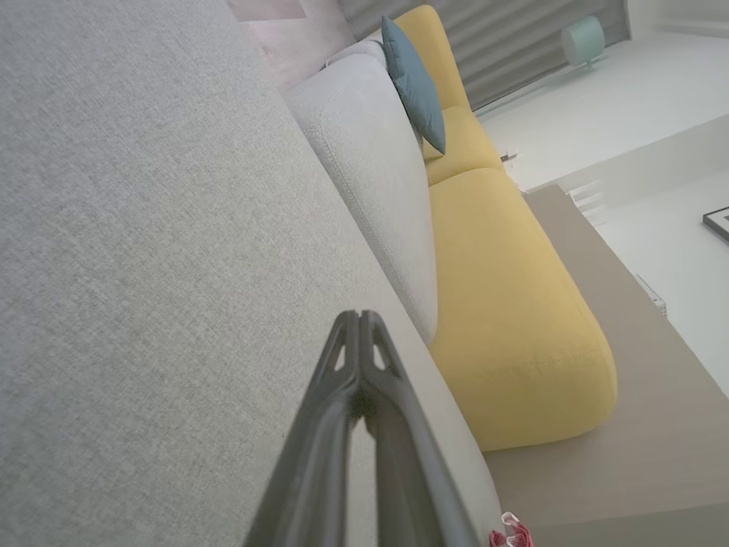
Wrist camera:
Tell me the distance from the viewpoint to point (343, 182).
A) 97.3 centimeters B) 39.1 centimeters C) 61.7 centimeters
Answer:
C
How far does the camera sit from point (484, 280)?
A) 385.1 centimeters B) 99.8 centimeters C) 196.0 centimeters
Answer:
B
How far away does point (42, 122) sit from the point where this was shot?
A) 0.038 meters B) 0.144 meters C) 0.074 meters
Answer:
B
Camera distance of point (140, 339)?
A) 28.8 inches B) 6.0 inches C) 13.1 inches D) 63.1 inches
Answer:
B
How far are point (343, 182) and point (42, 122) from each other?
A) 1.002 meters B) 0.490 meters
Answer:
B
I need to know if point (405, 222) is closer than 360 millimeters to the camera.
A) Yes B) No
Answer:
B
